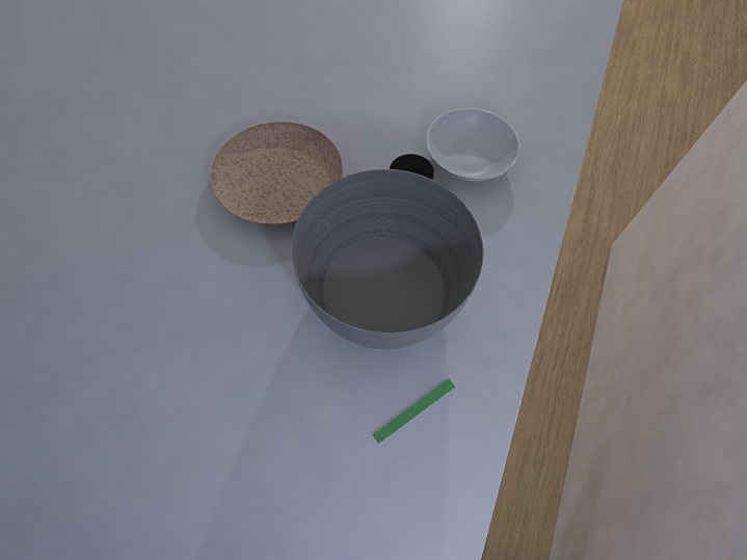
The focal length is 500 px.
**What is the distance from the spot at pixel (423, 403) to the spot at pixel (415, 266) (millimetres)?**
178 mm.

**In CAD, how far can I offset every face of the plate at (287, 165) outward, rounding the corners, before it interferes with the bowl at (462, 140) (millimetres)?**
124 mm.

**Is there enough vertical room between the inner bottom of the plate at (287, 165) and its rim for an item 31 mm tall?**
No.

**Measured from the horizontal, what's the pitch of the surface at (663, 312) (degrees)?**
90°.

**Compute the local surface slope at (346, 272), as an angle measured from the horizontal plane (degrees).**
0°.

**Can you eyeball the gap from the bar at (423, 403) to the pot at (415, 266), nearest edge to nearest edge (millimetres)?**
55 mm.

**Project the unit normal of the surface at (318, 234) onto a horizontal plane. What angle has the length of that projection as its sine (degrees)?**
76°.

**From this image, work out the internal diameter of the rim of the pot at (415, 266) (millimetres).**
205 mm.

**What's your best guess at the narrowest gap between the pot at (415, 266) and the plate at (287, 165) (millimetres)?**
53 mm.

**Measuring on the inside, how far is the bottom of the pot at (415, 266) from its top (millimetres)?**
109 mm.

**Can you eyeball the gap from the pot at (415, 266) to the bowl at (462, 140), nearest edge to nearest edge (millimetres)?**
99 mm.

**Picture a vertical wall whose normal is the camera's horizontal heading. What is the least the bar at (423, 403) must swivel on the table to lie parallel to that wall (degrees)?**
36°.

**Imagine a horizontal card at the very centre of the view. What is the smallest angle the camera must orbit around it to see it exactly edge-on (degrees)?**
62°.

